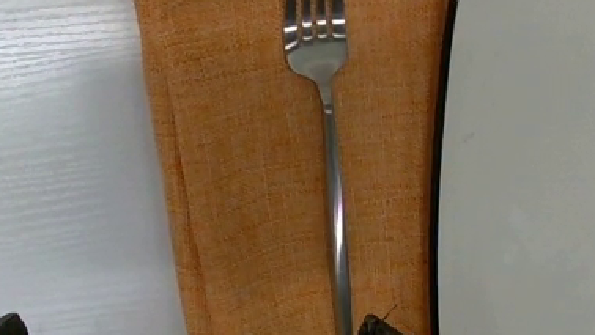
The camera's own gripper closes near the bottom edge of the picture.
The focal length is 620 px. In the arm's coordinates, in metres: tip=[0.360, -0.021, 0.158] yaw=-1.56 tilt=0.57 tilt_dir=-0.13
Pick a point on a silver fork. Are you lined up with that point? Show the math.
Silver fork: at (315, 46)
Where the gripper would land: (174, 200)
Gap right in the picture ≈ 0.060 m
Gap up in the picture ≈ 0.064 m
Picture right, in the arm's axes = (cos(yaw), sin(yaw)) = (cos(-1.56), sin(-1.56)) = (0.011, -1.000)
Picture up, in the arm's axes = (-sin(yaw), cos(yaw)) = (1.000, 0.011)
Move = gap right × picture right + gap up × picture up = 0.060 × (0.011, -1.000) + 0.064 × (1.000, 0.011) = (0.065, -0.059) m
Goal = tip + move = (0.360, -0.021) + (0.065, -0.059) = (0.425, -0.080) m
Length of the move = √(0.065² + (-0.059)²) = 0.088 m
Lined up (within 0.02 m)? 0.088 ≥ 0.02, so no
